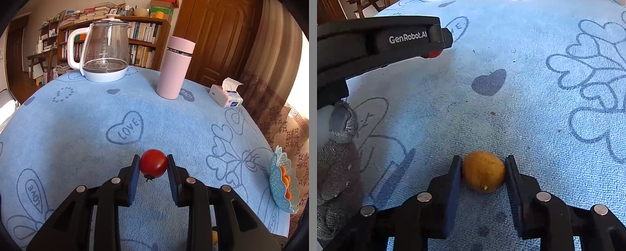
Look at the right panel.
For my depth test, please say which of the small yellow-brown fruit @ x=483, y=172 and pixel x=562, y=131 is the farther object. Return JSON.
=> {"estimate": "pixel x=562, y=131"}
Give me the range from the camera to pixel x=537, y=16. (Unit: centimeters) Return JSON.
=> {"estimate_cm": 22.3}
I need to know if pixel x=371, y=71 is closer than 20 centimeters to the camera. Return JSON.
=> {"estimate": false}
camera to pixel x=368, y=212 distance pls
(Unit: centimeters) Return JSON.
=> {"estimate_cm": 6.7}
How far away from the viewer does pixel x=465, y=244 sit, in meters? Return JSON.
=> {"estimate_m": 0.101}
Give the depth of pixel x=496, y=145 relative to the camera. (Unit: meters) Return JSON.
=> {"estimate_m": 0.136}
